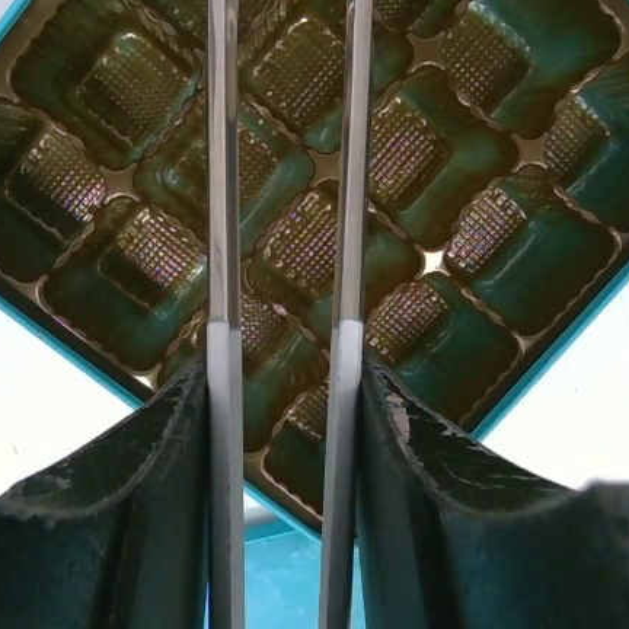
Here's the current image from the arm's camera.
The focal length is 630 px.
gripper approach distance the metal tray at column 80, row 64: 106 mm
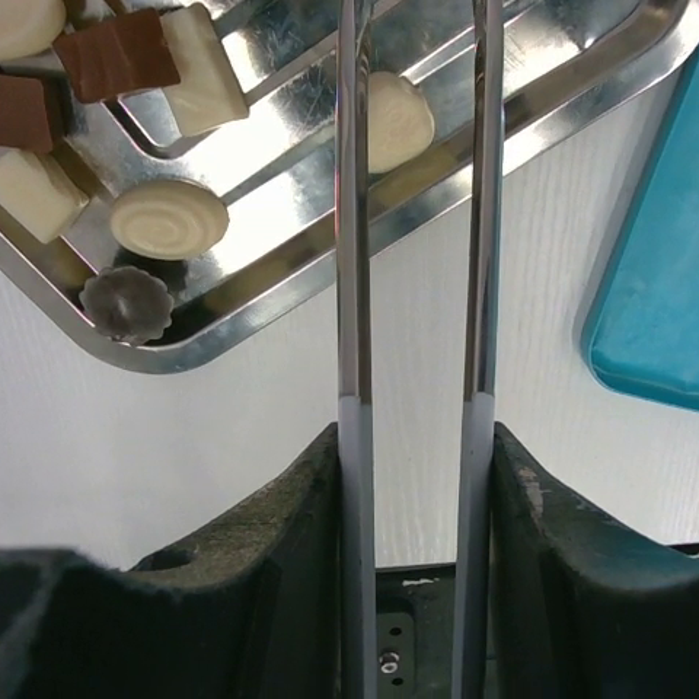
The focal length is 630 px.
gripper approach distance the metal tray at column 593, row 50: 132 mm
